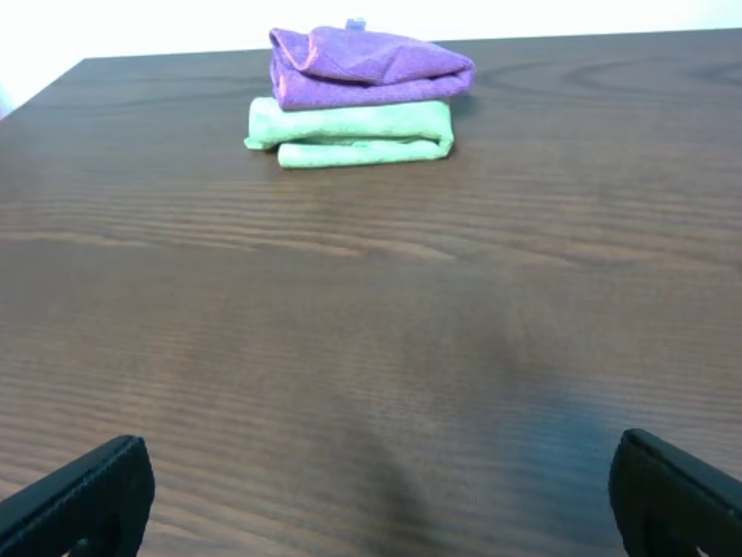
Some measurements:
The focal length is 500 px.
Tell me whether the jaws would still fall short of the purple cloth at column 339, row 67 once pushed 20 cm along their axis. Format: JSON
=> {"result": true}
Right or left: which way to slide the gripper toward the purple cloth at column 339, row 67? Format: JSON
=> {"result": "left"}
